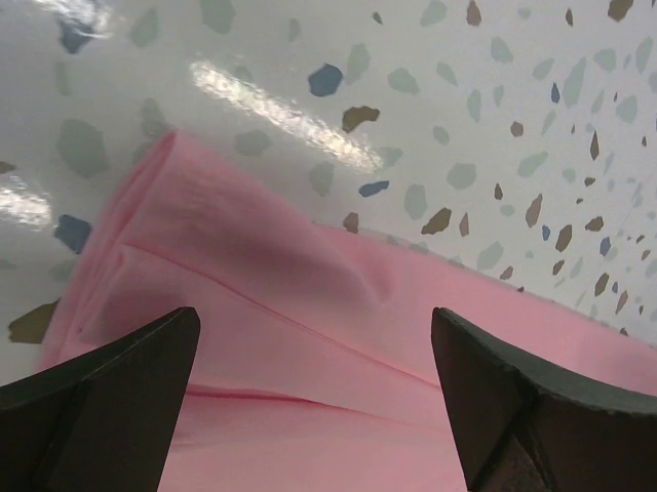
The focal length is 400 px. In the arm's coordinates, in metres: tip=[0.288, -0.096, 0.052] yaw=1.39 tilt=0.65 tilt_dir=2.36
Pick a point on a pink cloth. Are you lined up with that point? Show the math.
Pink cloth: pixel (313, 392)
Spot straight below the gripper: (286, 283)
Offset right in the picture ≈ 0.015 m
Offset up in the picture ≈ -0.067 m
Picture right, in the arm's axes = (cos(yaw), sin(yaw)) = (cos(1.39), sin(1.39)) = (0.180, 0.984)
Picture up, in the arm's axes = (-sin(yaw), cos(yaw)) = (-0.984, 0.180)
Move = offset right × picture right + offset up × picture up = 0.015 × (0.180, 0.984) + (-0.067) × (-0.984, 0.180) = (0.069, 0.003) m
New position = tip + move = (0.288, -0.096) + (0.069, 0.003) = (0.357, -0.093) m
Distance to move = √(0.069² + 0.003²) = 0.069 m
Lined up (within 0.02 m)? 0.069 ≥ 0.02, so no
